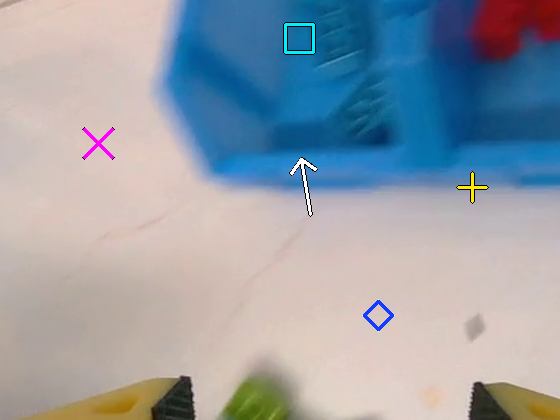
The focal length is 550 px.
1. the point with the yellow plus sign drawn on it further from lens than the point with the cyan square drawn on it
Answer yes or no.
No.
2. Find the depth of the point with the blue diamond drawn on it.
Roughly 34.5 cm.
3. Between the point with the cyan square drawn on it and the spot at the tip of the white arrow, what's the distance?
roughly 14.1 cm
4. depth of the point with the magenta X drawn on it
About 52.2 cm.
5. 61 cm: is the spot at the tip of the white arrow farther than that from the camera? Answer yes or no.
No.
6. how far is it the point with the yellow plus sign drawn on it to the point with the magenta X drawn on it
34.4 cm or so.
